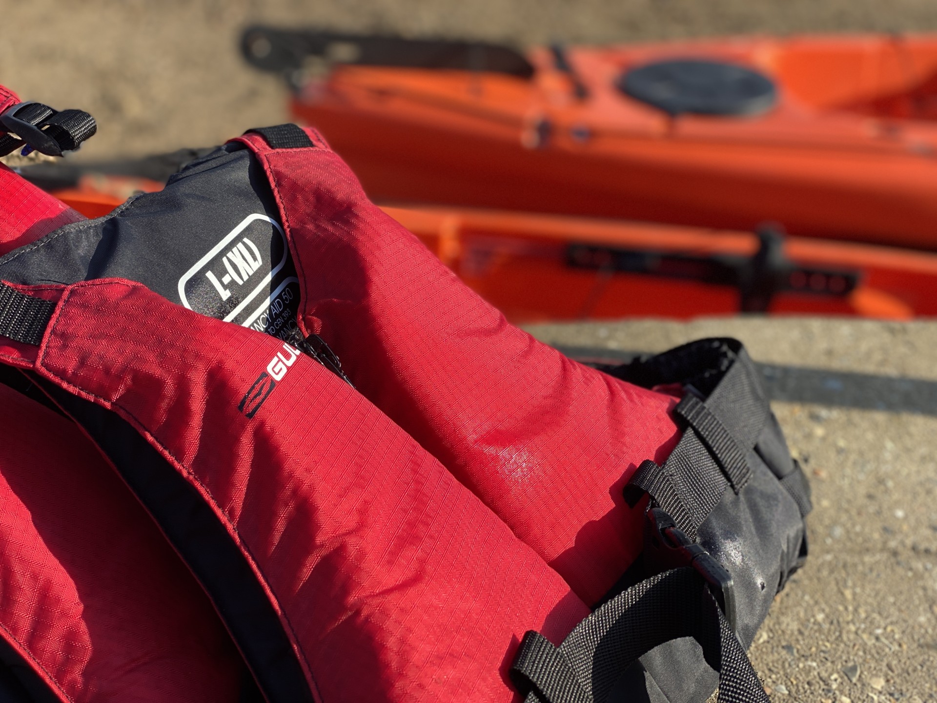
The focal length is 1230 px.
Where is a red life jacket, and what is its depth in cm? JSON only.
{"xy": [468, 375], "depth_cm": 69.8}
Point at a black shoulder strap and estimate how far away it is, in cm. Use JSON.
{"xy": [284, 136], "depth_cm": 75.6}
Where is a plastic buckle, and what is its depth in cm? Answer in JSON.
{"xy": [686, 554], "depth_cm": 66.8}
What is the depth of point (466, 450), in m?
0.69
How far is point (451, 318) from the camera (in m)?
0.71
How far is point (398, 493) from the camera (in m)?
0.64
